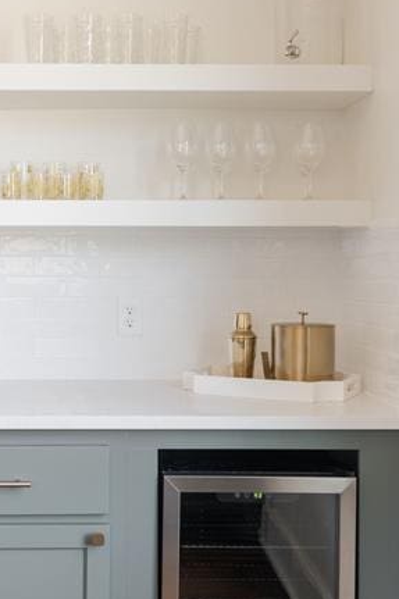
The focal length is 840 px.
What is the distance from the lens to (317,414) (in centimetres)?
194

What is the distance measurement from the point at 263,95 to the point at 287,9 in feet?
0.96

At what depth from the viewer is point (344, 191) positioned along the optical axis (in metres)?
2.58

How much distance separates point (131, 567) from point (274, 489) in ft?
1.22

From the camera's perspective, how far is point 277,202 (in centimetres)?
228

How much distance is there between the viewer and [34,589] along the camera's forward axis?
1.88m

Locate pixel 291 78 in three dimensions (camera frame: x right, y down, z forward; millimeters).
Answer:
(242, -587, 2278)

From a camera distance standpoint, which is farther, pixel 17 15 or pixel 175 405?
pixel 17 15

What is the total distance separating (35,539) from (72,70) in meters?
1.21

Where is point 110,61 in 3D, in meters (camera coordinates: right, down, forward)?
(-0.25, -0.66, 2.34)

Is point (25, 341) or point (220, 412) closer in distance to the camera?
point (220, 412)

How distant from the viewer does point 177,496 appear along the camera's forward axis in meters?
1.89

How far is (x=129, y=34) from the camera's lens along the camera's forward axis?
2.36 metres

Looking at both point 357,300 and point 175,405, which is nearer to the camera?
point 175,405

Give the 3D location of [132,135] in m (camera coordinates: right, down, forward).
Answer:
(-0.20, -0.49, 2.55)

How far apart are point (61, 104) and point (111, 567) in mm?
1296

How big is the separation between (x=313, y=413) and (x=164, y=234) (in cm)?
83

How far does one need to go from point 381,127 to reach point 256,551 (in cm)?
113

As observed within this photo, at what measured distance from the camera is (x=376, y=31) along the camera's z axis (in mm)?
2268

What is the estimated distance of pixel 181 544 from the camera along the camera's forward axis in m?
1.91

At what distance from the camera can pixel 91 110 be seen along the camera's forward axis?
253cm
